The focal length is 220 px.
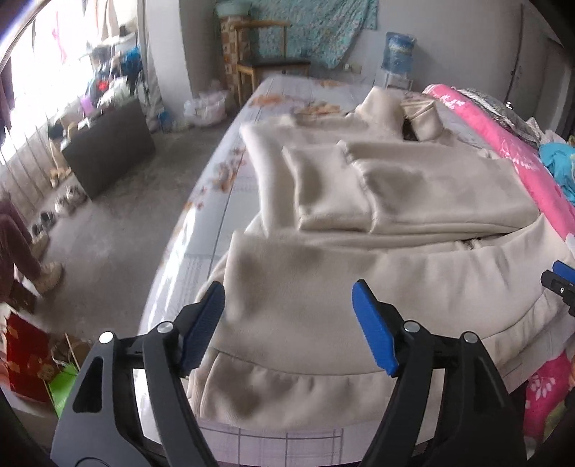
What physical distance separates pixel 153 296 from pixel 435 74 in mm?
2448

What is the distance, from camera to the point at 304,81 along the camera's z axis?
1.736 ft

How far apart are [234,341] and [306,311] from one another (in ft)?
0.17

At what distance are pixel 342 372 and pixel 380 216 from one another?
0.12m

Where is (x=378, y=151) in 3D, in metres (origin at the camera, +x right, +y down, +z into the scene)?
(0.110, -0.098, 0.244)

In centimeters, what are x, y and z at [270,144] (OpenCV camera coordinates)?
(-2.2, -9.7, 23.7)

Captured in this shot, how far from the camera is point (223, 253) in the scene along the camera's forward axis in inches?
6.83

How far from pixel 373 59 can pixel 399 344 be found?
2170mm

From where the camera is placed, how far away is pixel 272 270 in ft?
0.52

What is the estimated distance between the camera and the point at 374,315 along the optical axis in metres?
0.08

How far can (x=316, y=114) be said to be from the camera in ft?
1.17

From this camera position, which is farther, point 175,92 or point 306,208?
point 175,92

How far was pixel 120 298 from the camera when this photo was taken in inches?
24.52

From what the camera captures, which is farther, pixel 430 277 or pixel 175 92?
pixel 175 92

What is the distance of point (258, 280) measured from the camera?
5.96 inches

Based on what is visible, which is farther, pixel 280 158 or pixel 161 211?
pixel 161 211

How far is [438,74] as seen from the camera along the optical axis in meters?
1.34

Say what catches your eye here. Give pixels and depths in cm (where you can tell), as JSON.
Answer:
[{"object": "bed sheet", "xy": [216, 201], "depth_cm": 21.2}, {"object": "water bottle", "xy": [399, 54]}, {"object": "dark cabinet", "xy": [108, 151], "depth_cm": 91.4}, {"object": "large beige jacket", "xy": [323, 273], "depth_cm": 15.4}, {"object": "wooden chair", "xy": [270, 65], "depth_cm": 106.0}]
